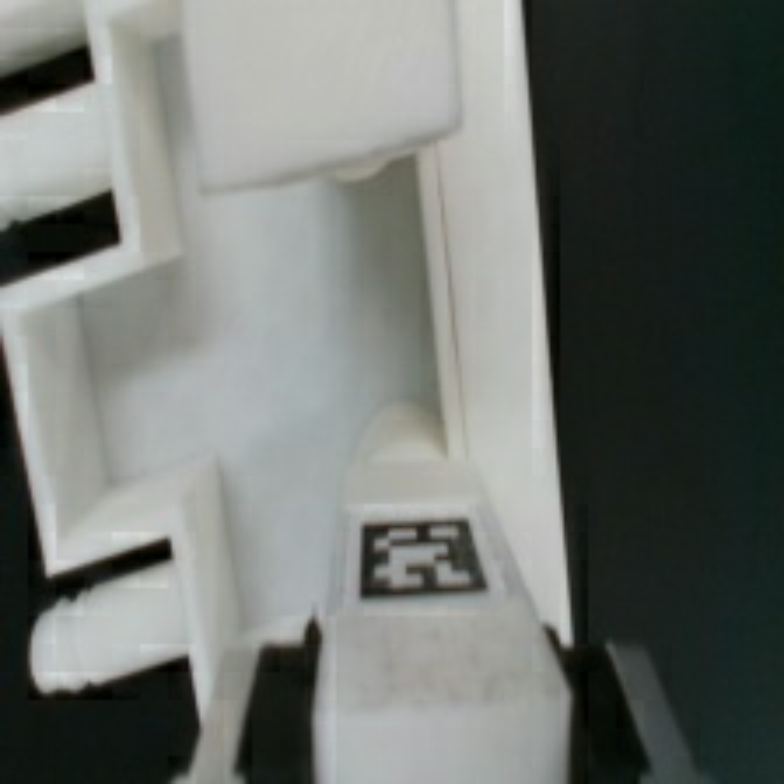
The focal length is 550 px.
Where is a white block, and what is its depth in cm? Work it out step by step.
Position in the image: (281, 92)
Opposite edges: (194, 94), (456, 94)
Size in the image = 456 - 194 = 262 px
Actual size ≈ 3.0 cm
Depth = focal length · actual size / size in the image = 550 · 3.0 / 262 = 6.3 cm
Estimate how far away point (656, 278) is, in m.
0.154
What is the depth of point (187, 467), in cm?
15.4
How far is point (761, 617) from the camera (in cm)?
16.6
